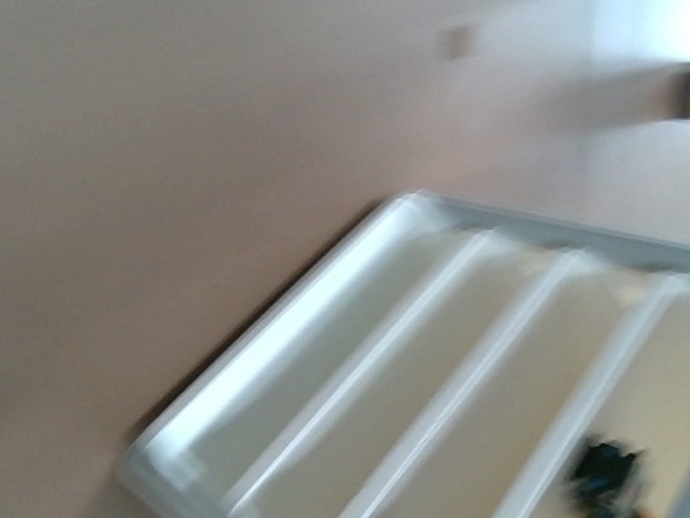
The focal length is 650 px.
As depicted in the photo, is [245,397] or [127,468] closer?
[127,468]

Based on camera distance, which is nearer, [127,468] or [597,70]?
[127,468]

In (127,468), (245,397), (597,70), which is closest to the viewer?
(127,468)

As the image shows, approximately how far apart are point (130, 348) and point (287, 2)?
0.223 meters

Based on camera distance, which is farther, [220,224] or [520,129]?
[520,129]

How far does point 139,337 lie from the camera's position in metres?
0.374

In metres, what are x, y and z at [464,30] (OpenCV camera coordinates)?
(0.096, -0.182, 0.528)

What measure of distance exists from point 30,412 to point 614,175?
2.426 ft

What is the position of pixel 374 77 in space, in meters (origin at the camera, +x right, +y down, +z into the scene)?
(0.021, -0.127, 0.466)

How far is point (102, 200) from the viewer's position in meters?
0.343

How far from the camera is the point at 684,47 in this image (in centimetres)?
91.0

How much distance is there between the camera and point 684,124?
0.985 metres

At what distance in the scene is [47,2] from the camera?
30.5 centimetres

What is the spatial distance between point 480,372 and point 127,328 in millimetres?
202

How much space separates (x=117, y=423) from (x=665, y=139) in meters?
0.877

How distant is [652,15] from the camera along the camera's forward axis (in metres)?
0.797

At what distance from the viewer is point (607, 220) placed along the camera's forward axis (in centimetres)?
85.2

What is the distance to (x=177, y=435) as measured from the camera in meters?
0.387

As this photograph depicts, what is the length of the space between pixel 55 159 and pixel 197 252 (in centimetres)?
9.7

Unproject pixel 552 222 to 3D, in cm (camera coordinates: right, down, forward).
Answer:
(13.4, -2.3, 41.2)

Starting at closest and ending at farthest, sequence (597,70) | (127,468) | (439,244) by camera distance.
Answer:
(127,468) < (439,244) < (597,70)

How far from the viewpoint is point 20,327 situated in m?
0.325

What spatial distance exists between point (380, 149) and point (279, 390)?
0.193 metres
